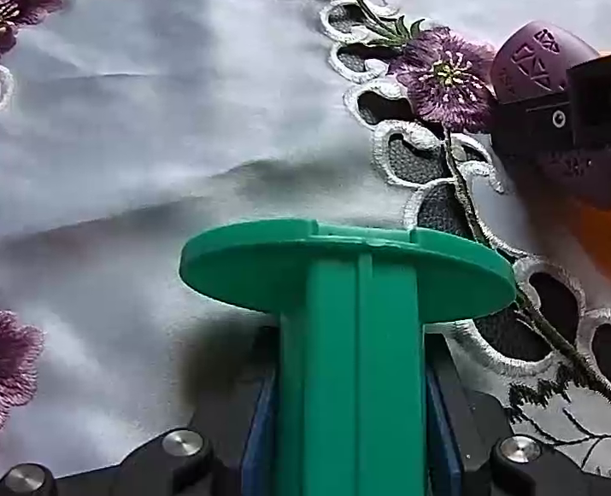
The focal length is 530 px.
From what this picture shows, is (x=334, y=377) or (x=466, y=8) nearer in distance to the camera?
(x=334, y=377)

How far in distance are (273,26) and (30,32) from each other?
99 mm

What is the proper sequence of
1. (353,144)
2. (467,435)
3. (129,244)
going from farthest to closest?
(353,144), (129,244), (467,435)

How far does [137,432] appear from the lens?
0.11 metres

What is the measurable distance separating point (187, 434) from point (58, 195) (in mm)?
91

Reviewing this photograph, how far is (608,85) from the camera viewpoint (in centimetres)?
8.8

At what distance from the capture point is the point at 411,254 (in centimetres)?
9.8

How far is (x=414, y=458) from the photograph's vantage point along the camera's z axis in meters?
0.08

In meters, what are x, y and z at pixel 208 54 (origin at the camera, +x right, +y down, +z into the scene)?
(-0.036, -0.069, 0.177)

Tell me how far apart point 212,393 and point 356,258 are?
0.156ft

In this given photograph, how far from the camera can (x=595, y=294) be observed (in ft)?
0.47

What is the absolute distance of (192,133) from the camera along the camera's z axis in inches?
6.20

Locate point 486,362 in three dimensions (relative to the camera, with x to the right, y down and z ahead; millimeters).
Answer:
(47, 31, 129)

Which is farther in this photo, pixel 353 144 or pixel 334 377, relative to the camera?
pixel 353 144

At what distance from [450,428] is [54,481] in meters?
0.07

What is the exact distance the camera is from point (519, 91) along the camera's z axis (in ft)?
0.53

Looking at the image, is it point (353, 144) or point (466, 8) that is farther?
point (466, 8)

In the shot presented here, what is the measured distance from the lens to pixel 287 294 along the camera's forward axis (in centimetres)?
10.9

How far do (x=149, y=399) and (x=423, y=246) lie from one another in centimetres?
7.1

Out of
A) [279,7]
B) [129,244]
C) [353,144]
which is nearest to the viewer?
[129,244]

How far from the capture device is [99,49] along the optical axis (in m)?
0.17

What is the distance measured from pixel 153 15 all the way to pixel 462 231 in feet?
0.46

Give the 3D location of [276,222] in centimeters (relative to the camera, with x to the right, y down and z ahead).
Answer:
(-0.6, -0.5, 10.0)
